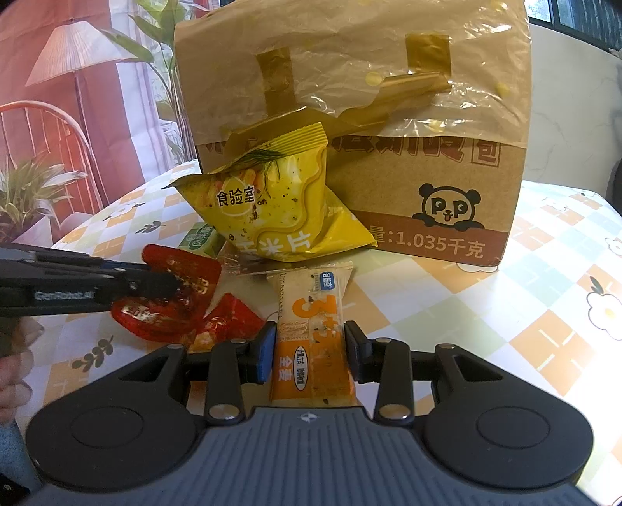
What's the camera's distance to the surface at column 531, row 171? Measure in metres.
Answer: Roughly 0.988 metres
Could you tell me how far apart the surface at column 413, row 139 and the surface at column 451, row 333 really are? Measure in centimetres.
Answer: Roughly 13.2 centimetres
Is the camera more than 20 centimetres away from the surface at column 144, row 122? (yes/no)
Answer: Yes
